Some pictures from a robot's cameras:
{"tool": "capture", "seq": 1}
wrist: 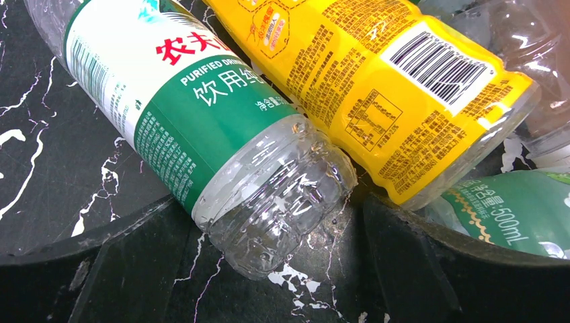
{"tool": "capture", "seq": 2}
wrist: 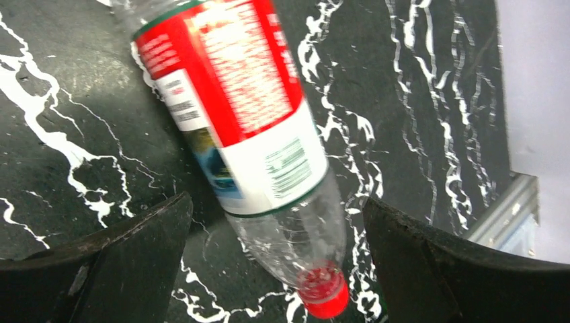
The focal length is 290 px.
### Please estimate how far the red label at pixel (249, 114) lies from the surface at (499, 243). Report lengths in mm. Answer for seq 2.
About 449 millimetres

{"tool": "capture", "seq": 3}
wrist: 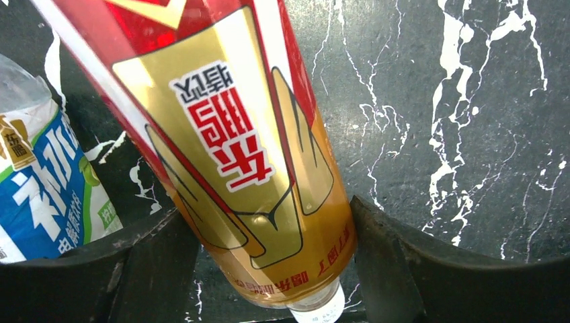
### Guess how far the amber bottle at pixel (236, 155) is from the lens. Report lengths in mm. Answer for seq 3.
About 88 millimetres

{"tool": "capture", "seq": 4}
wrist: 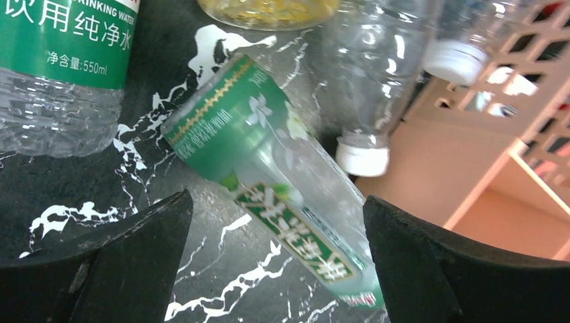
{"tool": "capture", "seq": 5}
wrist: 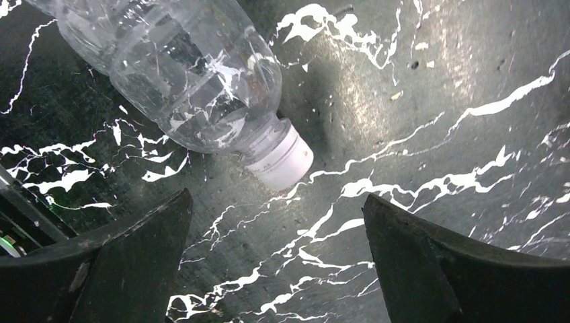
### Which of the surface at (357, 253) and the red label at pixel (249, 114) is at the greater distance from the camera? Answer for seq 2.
The surface at (357, 253)

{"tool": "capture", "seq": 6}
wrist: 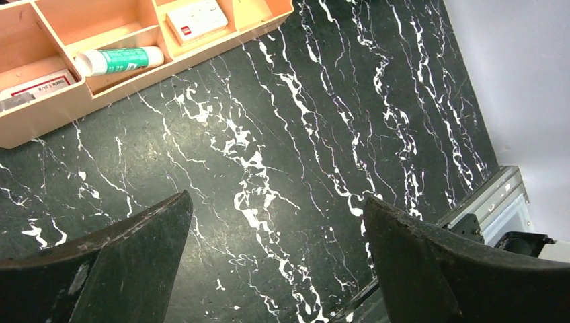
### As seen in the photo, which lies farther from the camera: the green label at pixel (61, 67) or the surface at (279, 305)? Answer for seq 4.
The surface at (279, 305)

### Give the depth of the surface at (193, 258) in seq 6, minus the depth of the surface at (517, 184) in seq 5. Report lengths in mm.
125 millimetres

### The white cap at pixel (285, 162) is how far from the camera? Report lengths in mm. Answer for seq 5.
About 137 millimetres

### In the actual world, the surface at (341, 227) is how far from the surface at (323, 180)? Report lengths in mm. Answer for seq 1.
About 64 millimetres

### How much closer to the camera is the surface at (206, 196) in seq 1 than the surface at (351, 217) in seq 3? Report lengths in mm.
32 millimetres

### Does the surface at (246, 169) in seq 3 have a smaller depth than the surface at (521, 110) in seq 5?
Yes

